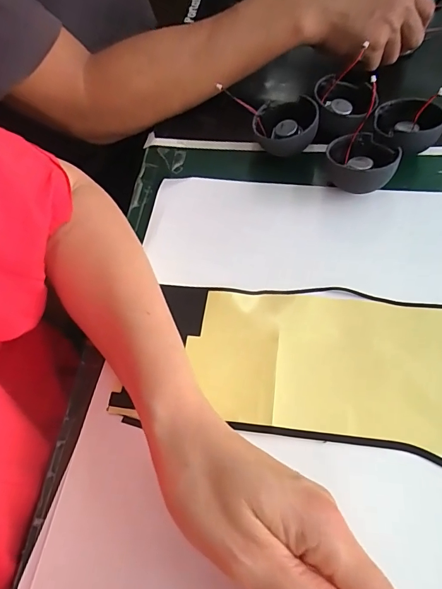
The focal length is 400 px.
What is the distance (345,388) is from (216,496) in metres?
0.132

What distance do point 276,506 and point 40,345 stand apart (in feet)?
0.788

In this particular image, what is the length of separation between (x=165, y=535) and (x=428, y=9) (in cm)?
55.2

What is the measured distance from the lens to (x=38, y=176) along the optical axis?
0.883 feet

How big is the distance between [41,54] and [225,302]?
278 mm

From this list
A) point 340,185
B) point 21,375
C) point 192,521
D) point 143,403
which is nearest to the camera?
point 192,521

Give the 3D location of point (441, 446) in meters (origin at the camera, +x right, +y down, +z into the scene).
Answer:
(0.141, 0.097, 0.251)

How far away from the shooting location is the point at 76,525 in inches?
9.99

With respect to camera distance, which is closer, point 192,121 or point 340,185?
point 340,185

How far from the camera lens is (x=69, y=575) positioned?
0.241 metres

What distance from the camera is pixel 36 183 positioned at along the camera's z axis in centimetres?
26.7

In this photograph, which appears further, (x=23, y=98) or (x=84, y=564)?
(x=23, y=98)

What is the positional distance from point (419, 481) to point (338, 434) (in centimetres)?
28.4

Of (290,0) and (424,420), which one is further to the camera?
(290,0)

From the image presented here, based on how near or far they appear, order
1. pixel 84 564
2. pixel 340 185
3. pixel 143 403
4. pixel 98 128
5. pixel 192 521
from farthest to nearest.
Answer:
pixel 98 128
pixel 340 185
pixel 84 564
pixel 143 403
pixel 192 521

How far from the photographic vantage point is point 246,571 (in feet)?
0.543

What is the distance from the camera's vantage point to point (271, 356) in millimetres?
289

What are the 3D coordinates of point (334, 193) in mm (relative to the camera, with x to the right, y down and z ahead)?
(106, -94, 367)

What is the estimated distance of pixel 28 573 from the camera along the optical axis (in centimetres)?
24.1

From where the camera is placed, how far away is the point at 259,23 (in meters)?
0.391

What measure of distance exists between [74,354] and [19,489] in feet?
0.420

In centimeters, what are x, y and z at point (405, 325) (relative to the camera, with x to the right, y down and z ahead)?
(13.9, 2.3, 29.6)

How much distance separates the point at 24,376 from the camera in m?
0.308
